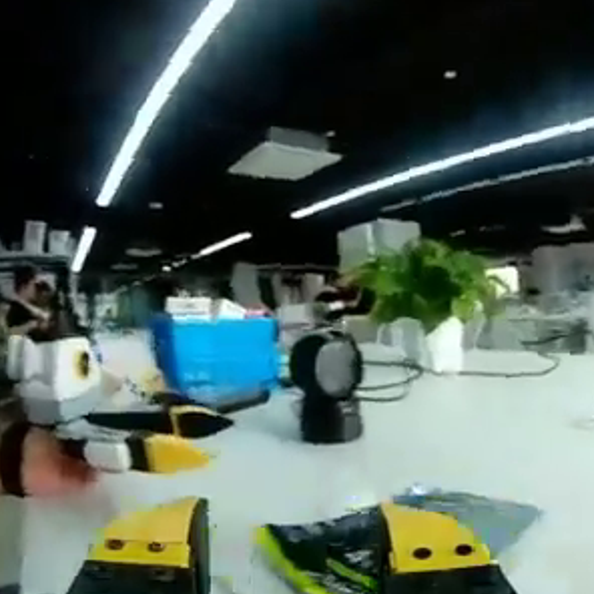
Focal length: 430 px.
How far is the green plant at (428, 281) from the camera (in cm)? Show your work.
True span ≈ 18.6 cm
Opposite edges: (417, 242), (440, 321)
Span in the image = √((440 − 417)² + (321 − 242)²) = 82 px
Distance = focal length × true span ÷ span in the image = 430 × 18.6 ÷ 82 = 97.5 cm
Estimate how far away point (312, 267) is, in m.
6.172
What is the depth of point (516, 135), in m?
3.659
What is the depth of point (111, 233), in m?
6.417
